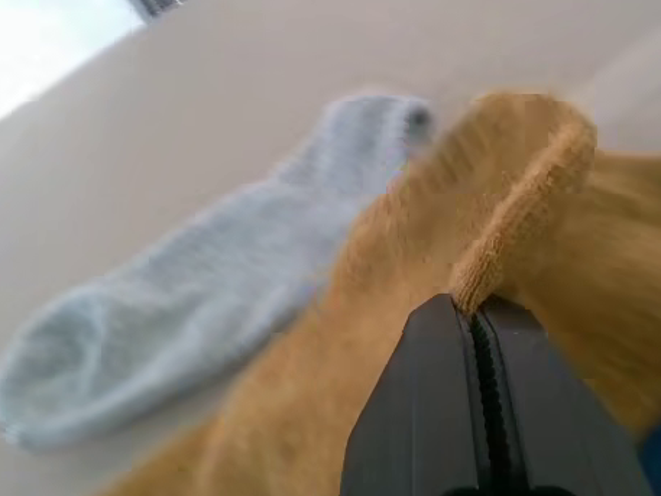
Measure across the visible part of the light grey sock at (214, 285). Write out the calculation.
Real size ≈ 19.5 cm
Edge pixels: (3, 435), (428, 134)
Apparent size = √((428 − 3)² + (435 − 134)²) = 521 px
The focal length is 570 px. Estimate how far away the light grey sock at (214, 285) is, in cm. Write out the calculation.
Distance from the camera = focal length × real size ÷ apparent size = 570 × 19.5 ÷ 521 = 21.3 cm
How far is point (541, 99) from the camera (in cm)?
13.2
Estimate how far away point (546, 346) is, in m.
0.076
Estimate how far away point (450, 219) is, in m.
0.133
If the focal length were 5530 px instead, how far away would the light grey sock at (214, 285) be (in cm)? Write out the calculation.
Distance from the camera = focal length × real size ÷ apparent size = 5530 × 19.5 ÷ 521 = 207.0 cm
